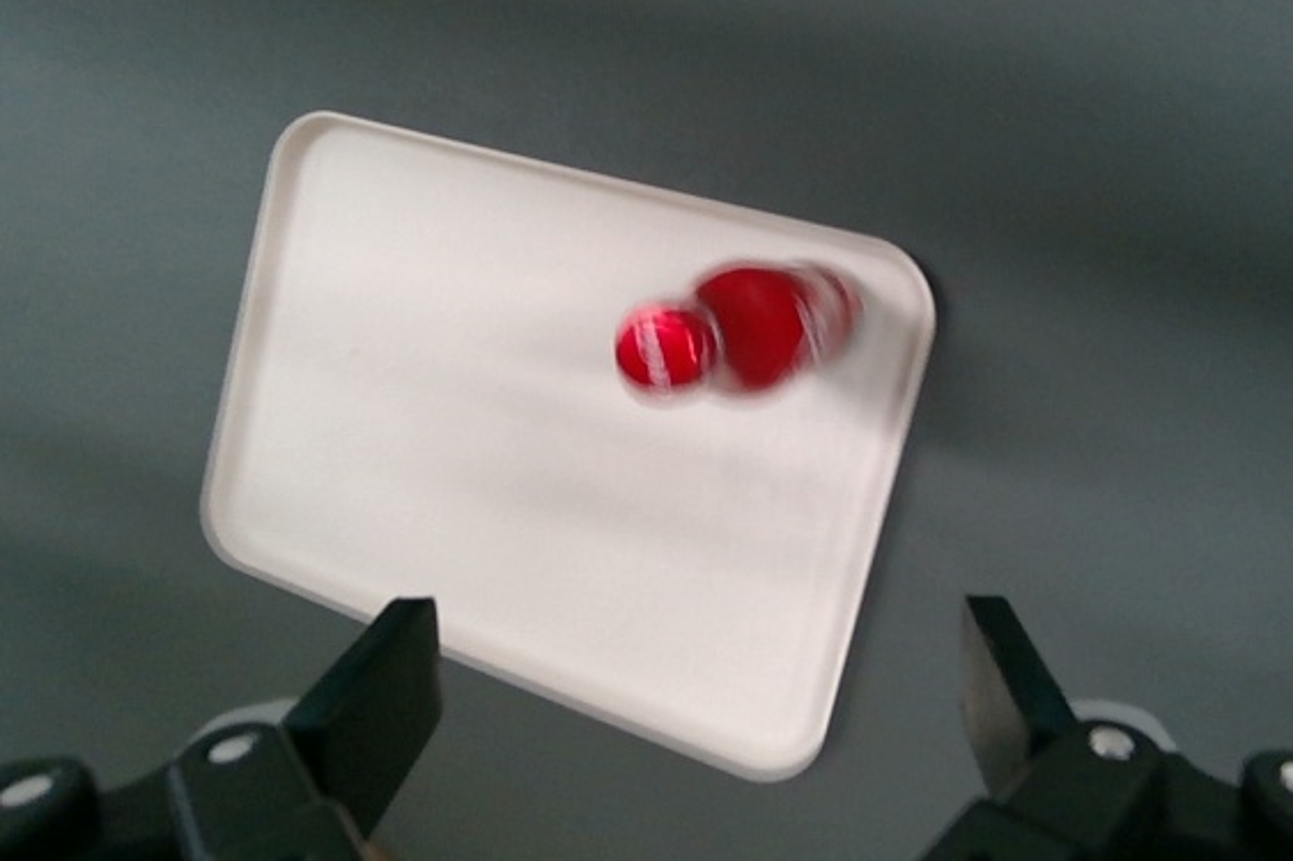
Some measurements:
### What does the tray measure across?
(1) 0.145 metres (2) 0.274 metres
2

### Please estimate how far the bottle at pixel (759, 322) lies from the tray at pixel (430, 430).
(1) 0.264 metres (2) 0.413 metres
1

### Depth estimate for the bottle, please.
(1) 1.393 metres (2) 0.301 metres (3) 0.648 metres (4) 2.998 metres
2

